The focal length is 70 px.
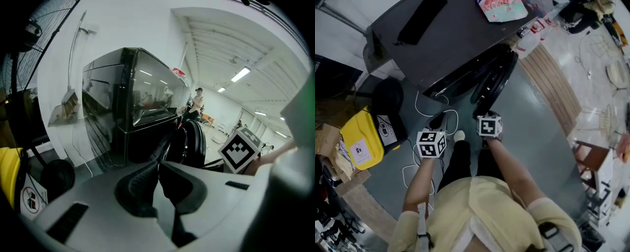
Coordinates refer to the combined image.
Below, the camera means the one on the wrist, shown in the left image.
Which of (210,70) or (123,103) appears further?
(210,70)

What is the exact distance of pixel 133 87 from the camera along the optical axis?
9.5 centimetres

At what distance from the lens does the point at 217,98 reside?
163.30 inches

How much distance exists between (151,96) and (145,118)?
0.145ft

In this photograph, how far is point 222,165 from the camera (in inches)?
4.96

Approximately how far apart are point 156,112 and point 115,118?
3.49 inches

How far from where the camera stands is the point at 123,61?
0.275ft

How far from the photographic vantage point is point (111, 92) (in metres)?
0.115

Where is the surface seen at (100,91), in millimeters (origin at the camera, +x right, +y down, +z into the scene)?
(-140, -83, 144)

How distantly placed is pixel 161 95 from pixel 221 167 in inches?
8.61

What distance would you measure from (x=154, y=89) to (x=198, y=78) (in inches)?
226.77

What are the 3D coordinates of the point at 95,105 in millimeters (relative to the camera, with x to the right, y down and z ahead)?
(-178, -58, 170)

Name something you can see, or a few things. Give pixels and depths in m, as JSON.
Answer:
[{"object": "machine", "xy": [128, 99], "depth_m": 0.101}]

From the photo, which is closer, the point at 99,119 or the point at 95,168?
the point at 99,119

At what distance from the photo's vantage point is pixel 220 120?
13.741ft

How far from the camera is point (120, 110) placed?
0.115 meters

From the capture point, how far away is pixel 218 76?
2.572 m

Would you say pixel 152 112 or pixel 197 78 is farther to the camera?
pixel 197 78
